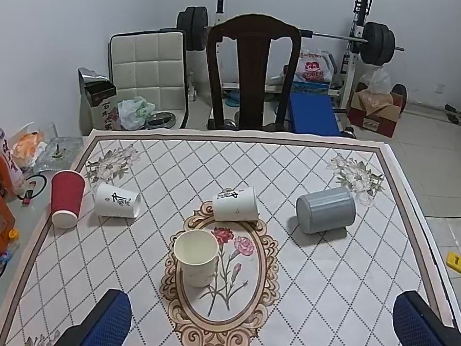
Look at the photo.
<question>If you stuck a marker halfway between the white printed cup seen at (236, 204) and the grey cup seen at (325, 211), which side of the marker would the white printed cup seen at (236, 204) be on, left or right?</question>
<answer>Left</answer>
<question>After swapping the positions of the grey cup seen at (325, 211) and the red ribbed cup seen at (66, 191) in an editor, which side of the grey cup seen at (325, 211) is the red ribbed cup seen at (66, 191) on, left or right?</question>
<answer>Right</answer>
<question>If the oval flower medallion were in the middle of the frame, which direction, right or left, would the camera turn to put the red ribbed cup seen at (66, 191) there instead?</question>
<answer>Left</answer>
